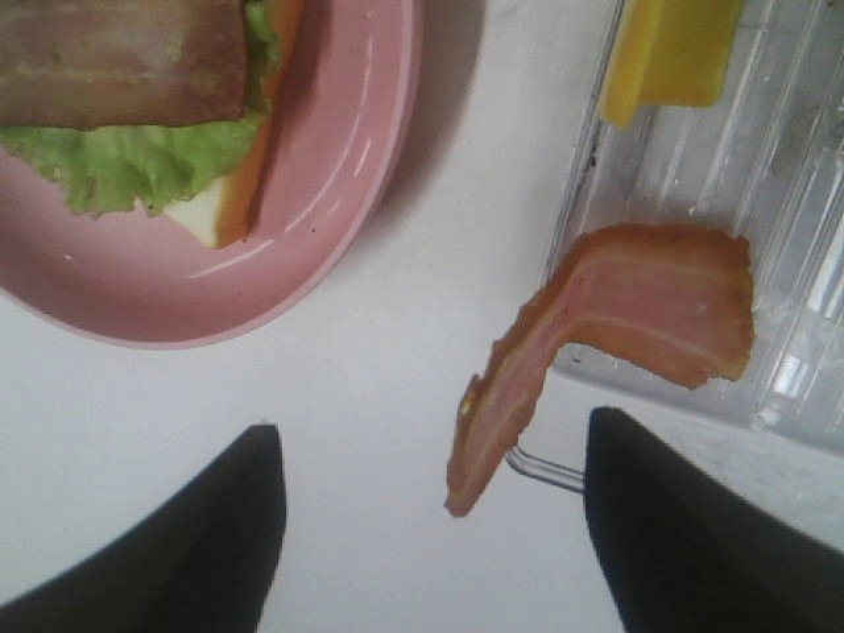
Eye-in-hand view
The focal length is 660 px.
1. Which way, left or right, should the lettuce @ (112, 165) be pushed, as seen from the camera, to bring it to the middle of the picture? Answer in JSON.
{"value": "right"}
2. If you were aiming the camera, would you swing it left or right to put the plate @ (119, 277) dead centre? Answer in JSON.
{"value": "left"}
